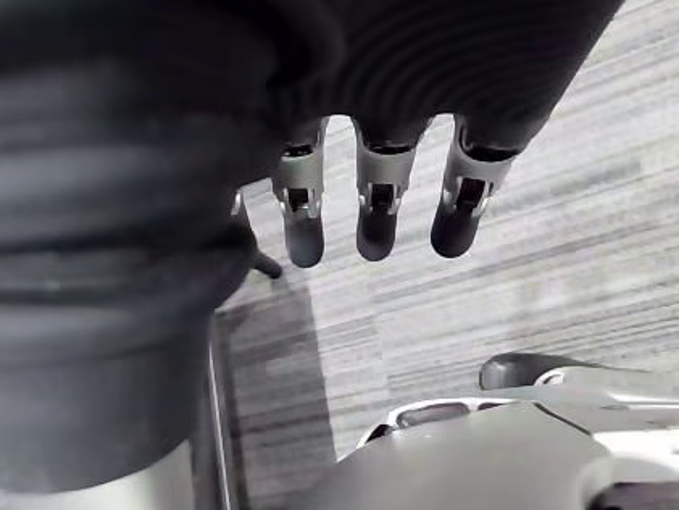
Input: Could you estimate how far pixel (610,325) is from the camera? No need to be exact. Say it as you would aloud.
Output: fifty-one centimetres
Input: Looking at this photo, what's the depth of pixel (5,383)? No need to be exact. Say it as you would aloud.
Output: five centimetres
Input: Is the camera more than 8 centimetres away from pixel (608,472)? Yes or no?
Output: yes
